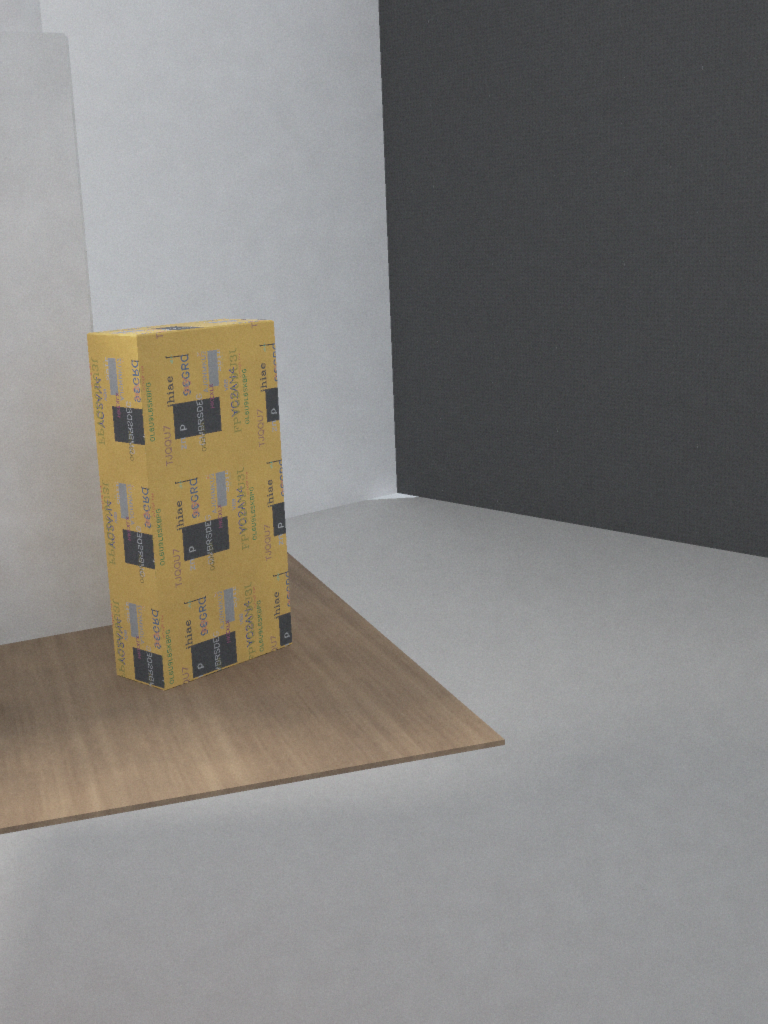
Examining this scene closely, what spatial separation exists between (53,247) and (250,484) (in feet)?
0.571

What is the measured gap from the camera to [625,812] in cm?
249.4

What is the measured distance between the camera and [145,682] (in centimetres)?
65.0

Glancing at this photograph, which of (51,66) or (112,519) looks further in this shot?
(51,66)

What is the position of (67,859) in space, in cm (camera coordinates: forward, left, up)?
(239.5, 58.8, -64.6)

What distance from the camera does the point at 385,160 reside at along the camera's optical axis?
5264 millimetres

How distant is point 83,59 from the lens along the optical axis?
4300 millimetres

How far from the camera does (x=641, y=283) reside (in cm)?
446.0

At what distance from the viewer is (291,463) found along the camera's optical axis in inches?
202.52

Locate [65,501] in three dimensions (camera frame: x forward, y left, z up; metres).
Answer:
(0.729, 0.180, 0.006)

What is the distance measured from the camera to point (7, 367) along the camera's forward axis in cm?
70.1

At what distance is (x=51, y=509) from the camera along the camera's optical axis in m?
0.726

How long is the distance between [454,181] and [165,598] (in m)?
4.588

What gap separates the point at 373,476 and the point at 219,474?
15.788ft

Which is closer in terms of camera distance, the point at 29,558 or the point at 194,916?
the point at 29,558

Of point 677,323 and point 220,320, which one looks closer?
point 220,320

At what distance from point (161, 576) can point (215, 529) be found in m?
0.040
